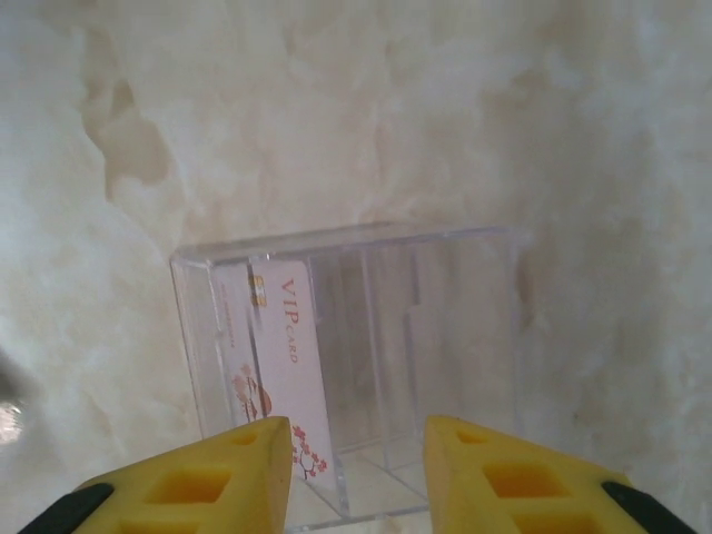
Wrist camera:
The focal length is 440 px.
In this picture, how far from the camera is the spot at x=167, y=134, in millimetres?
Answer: It's roughly 174 millimetres from the lens.
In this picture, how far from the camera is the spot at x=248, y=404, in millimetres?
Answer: It's roughly 186 millimetres from the lens.
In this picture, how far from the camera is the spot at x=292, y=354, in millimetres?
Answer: It's roughly 158 millimetres from the lens.
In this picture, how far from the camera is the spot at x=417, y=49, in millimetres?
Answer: It's roughly 196 millimetres from the lens.
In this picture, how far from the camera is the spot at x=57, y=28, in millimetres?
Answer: It's roughly 160 millimetres from the lens.
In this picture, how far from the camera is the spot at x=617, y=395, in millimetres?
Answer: It's roughly 253 millimetres from the lens.
